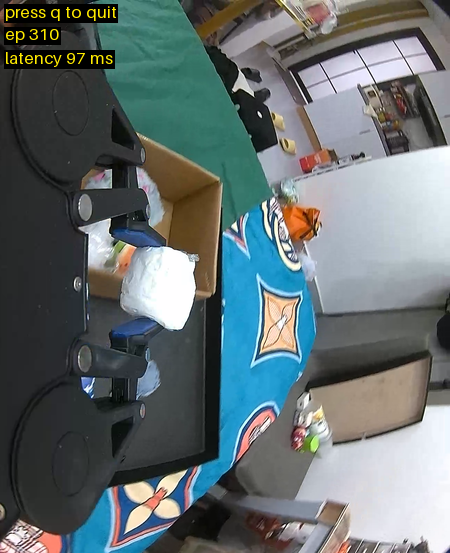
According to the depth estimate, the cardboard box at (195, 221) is 12.5 inches from the camera.
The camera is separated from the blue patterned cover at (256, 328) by 19.2 inches.
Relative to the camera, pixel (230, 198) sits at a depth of 18.8 inches.
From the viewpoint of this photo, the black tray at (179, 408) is 12.9 inches away.
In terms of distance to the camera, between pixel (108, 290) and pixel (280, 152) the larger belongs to pixel (280, 152).
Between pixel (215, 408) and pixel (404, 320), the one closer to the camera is pixel (215, 408).
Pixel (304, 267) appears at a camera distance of 53.7 inches.
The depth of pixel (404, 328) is 45.3 inches.
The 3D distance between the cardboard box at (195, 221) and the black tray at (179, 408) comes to 10.0 inches.
